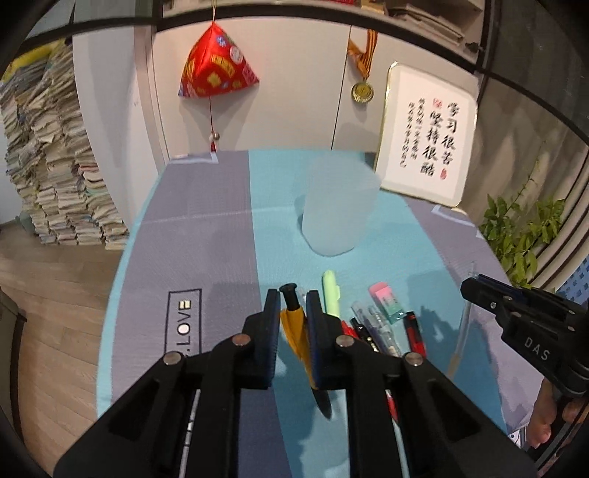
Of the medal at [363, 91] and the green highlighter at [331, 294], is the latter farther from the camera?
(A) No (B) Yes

A

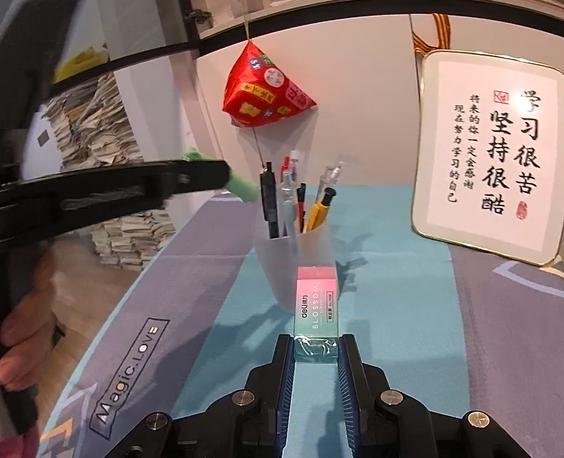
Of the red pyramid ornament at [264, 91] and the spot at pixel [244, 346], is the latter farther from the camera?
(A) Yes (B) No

B

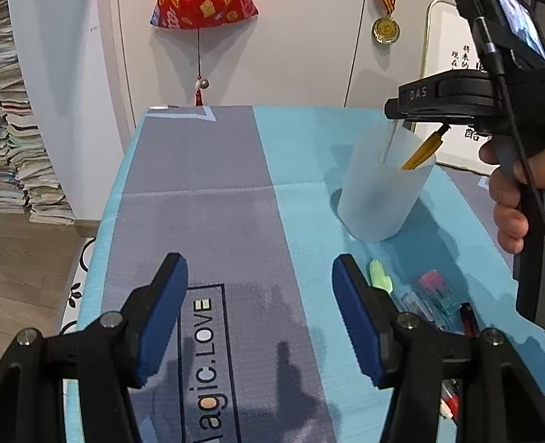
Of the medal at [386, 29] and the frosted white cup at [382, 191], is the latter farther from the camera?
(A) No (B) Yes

A

